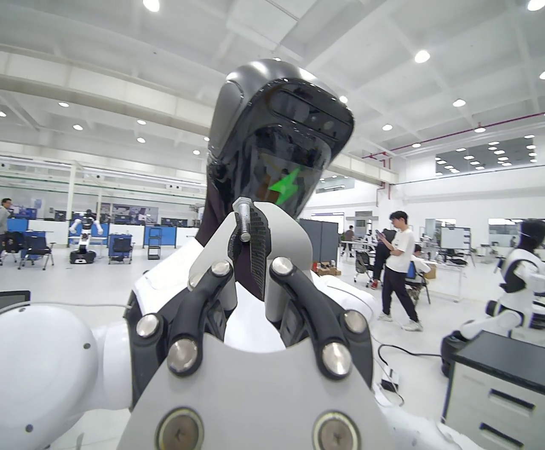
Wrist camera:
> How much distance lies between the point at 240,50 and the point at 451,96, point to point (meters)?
About 4.46 meters, straight-line.
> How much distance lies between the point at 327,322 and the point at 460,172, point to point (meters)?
About 7.53 meters, straight-line.
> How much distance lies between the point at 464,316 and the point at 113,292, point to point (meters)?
About 5.23 meters, straight-line.
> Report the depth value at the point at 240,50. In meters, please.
The point at 240,50 sits about 3.43 meters away.
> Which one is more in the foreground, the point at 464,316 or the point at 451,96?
It's the point at 464,316.
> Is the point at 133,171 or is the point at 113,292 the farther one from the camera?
The point at 133,171 is further away.
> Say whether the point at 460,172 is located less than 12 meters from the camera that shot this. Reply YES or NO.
YES
